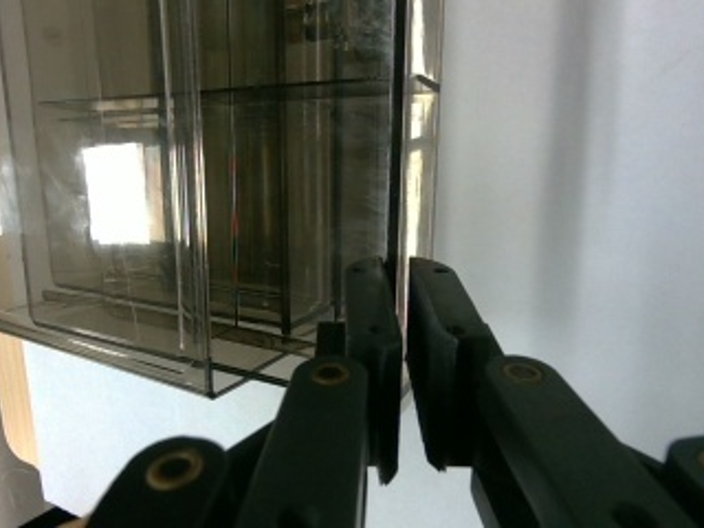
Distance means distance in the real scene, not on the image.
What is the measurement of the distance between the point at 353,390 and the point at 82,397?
33.6cm

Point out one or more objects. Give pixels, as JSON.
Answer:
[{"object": "box", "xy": [394, 166]}]

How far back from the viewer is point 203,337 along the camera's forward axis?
11.1cm

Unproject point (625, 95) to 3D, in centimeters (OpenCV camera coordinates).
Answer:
(9.1, -5.6, 15.7)

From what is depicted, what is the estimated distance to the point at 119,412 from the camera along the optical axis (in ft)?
1.037

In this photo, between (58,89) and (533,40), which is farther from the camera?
(58,89)

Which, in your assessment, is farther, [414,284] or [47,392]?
[47,392]

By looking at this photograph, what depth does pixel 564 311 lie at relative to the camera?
6.94 inches

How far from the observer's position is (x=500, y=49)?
0.173m

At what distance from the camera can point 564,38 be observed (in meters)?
0.163

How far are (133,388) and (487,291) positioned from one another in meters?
0.237

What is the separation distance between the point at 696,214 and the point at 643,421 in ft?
0.245

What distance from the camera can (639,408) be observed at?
16.9 centimetres

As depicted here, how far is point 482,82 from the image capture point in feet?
0.584

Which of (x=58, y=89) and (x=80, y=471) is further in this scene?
(x=80, y=471)

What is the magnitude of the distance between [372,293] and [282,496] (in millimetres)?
50

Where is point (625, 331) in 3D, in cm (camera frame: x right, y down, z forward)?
(9.7, 2.4, 16.8)

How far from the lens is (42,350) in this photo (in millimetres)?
350
